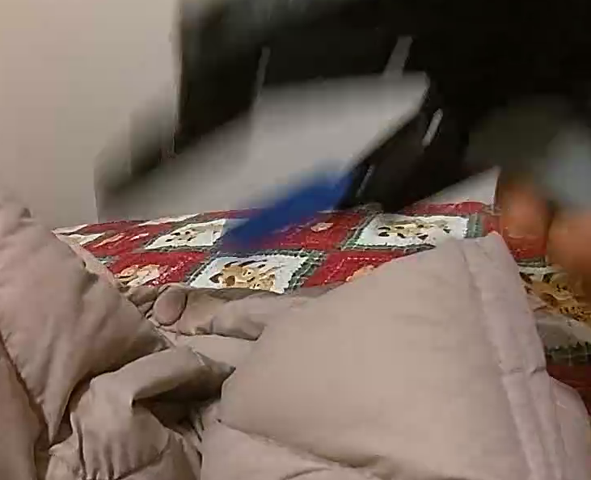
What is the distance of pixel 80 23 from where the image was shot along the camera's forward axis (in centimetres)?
120.3

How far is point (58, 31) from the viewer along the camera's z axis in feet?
4.06

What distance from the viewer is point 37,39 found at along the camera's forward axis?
1.27m

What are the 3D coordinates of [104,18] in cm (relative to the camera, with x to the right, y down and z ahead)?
(-50.3, -62.1, 117.4)

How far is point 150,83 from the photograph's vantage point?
4.094 feet

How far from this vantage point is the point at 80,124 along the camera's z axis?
1395mm

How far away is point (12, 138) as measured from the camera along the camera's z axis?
1521mm

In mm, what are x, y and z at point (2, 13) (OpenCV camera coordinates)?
(-899, -777, 1249)

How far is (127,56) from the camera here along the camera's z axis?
1.22m

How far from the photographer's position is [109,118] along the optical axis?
135.0cm

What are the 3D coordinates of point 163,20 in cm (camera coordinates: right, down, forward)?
(-32.8, -56.5, 113.5)

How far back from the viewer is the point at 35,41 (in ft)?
4.19
